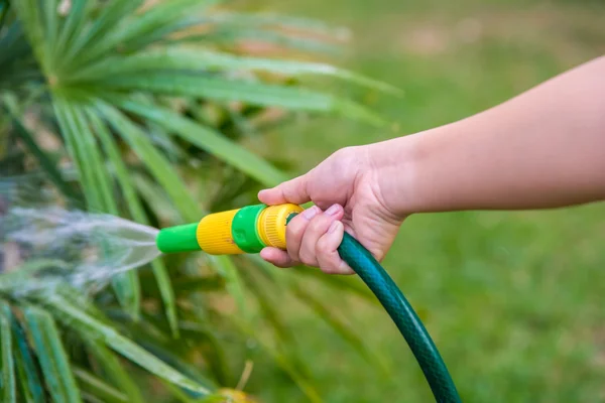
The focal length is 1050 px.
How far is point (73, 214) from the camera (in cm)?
111.1
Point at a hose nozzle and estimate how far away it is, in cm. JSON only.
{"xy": [231, 231], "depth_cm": 80.4}
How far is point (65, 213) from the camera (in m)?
1.13
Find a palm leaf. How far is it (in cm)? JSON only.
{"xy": [210, 65], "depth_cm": 106.3}
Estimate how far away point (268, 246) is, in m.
0.81
